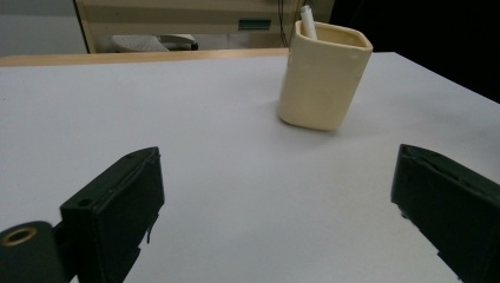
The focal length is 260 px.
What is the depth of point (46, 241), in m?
0.055
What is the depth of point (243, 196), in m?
0.233
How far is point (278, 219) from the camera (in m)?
0.217
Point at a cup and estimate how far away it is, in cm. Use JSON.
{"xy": [323, 74], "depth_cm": 27.6}
